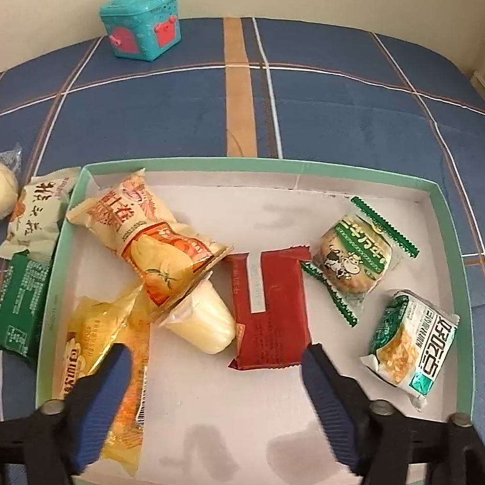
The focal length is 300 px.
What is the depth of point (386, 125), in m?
0.243
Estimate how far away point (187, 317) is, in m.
0.155
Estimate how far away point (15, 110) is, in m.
0.286
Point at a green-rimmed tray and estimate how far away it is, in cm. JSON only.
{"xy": [446, 213], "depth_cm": 18.0}
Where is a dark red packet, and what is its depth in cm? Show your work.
Pixel: (269, 310)
Endpoints: (267, 251), (272, 368)
Span in pixels = sqrt((272 - 267)^2 + (368 - 251)^2) = 117 px
Actual span ≈ 6.7 cm
Depth = focal length * actual span / span in pixels = 300 * 6.7 / 117 = 17.2 cm
